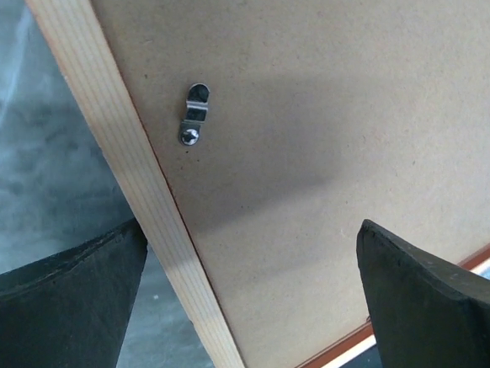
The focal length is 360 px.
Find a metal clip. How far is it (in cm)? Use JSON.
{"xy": [199, 94], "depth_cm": 13.2}
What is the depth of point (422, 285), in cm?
8.6
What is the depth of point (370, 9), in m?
0.15
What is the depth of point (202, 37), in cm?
12.4
